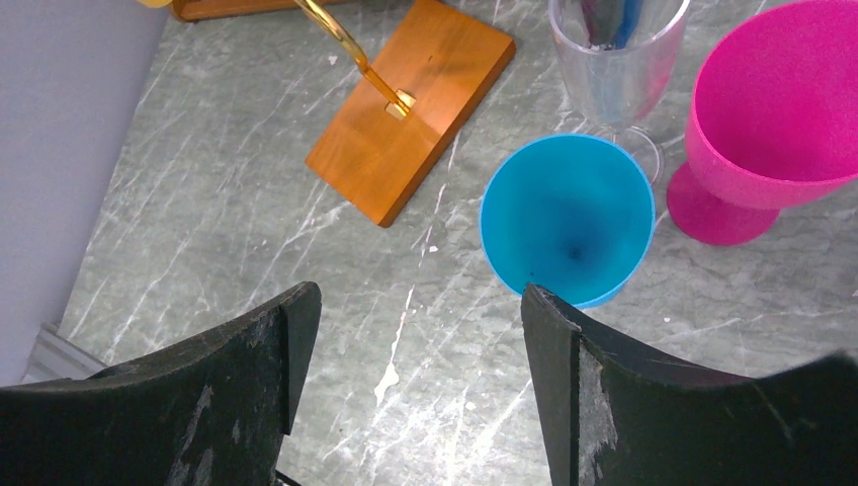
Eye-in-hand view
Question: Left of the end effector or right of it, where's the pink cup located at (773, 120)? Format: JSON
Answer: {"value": "right"}

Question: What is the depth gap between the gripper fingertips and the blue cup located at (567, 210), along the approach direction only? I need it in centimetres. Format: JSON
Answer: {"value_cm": 10.9}

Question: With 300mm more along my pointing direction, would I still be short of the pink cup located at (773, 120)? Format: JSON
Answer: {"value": false}

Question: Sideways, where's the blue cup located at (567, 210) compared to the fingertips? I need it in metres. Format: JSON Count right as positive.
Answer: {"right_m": 0.086}

